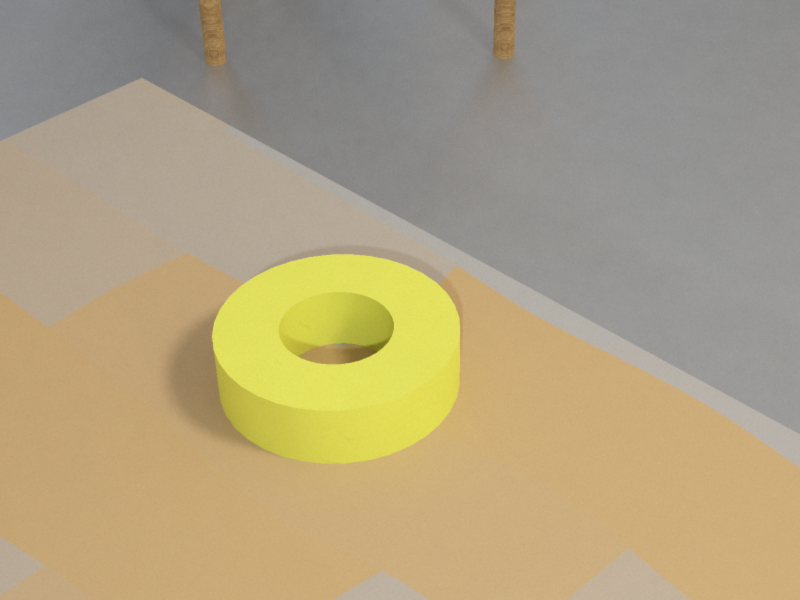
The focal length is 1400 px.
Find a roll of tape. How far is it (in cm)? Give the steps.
Location: (337, 396)
Opposite edges: (216, 364), (459, 353)
Size in pixels = √((459 − 216)² + (364 − 353)²) = 243 px
Physical size ≈ 6.5 cm
Distance from the camera = focal length × physical size / size in pixels = 1400 × 6.5 / 243 = 37.4 cm
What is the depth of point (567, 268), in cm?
146.7
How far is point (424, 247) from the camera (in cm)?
44.8
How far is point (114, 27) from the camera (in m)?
1.926
